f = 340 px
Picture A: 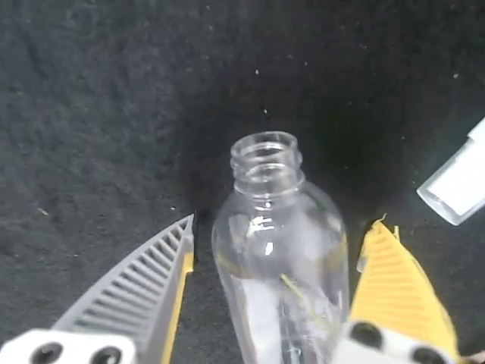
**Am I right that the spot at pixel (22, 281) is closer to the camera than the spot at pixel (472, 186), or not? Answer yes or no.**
No

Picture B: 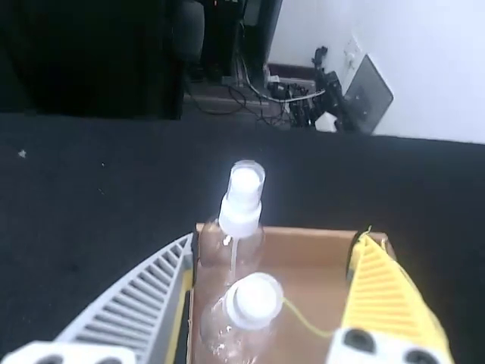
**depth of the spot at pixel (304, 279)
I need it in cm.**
Approximately 30.0 cm

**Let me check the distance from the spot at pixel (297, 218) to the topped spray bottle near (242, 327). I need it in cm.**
Approximately 22.1 cm

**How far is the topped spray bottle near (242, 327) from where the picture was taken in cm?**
Approximately 12.9 cm

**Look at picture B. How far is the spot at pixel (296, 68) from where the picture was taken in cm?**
Approximately 148.5 cm

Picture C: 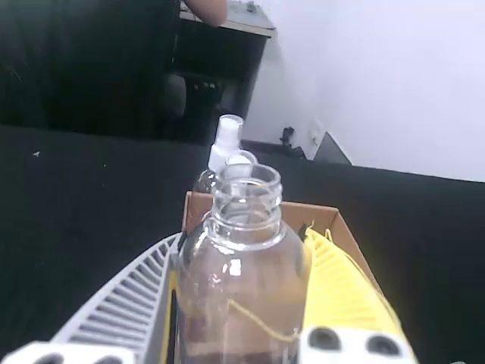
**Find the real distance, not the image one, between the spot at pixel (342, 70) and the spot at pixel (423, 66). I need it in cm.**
Approximately 36.1 cm

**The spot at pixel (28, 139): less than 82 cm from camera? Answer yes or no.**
Yes

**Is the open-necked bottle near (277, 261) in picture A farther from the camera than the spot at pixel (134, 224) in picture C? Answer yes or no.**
No

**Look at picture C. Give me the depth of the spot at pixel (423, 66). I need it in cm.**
Approximately 92.5 cm

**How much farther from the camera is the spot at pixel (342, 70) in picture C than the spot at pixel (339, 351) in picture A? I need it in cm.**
118.4 cm

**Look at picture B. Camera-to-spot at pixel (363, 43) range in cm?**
Approximately 124.3 cm

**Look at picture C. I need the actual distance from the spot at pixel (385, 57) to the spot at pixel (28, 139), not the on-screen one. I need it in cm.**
Approximately 100.2 cm

